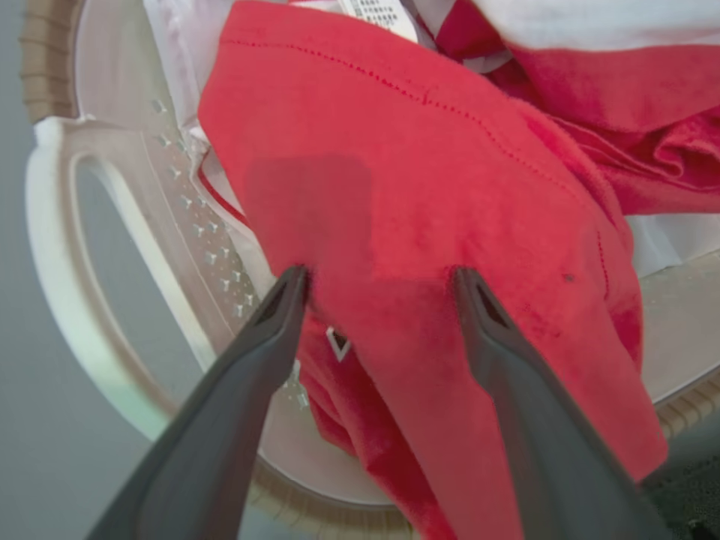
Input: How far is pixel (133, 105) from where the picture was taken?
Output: Approx. 0.119 metres.
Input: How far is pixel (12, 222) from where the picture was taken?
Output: Approx. 0.258 metres.
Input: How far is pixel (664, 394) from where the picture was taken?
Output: Approx. 0.143 metres.
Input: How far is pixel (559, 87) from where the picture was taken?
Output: Approx. 0.131 metres.
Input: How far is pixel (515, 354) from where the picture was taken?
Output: Approx. 0.077 metres.
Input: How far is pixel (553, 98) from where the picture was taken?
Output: Approx. 0.135 metres.
